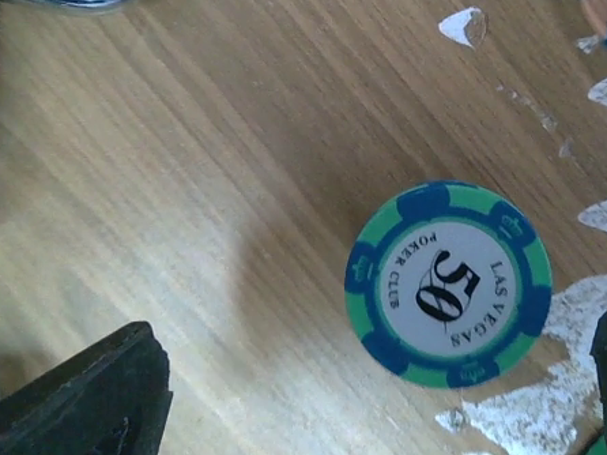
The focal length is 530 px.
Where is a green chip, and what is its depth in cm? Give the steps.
Pixel: (448, 284)
Opposite edges: (345, 285), (550, 285)
Size in pixels = 550 - 345 = 205 px
Physical size ≈ 3.9 cm
Depth = focal length × physical size / size in pixels = 530 × 3.9 / 205 = 10.1 cm
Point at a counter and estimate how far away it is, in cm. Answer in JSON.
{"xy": [283, 109], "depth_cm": 11.7}
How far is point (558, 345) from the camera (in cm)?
12.0
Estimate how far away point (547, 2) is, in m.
0.114
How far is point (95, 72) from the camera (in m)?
0.117
